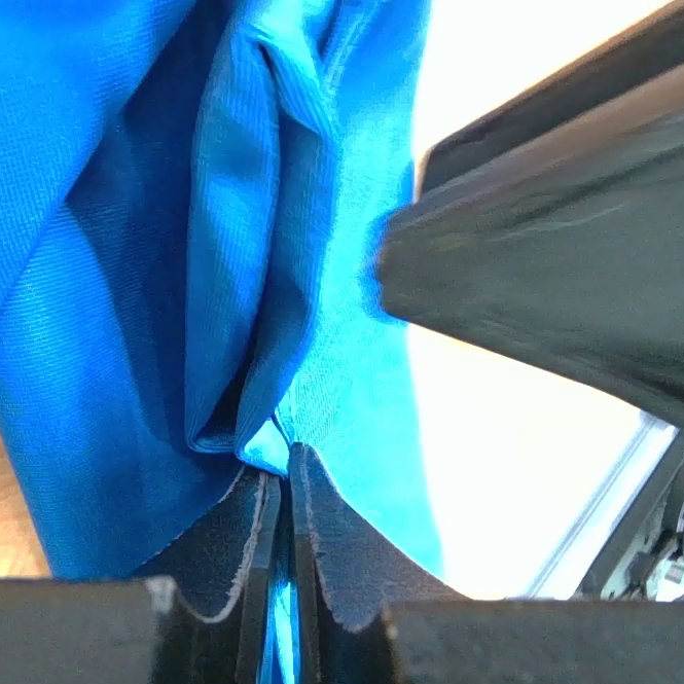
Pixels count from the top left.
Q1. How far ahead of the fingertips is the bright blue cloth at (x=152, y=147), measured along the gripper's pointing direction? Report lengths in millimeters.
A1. 25

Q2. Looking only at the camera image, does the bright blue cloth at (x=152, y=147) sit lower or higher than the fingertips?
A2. Higher.

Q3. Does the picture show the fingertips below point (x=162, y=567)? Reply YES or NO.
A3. NO.

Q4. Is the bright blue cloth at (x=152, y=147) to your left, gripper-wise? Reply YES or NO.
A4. YES.

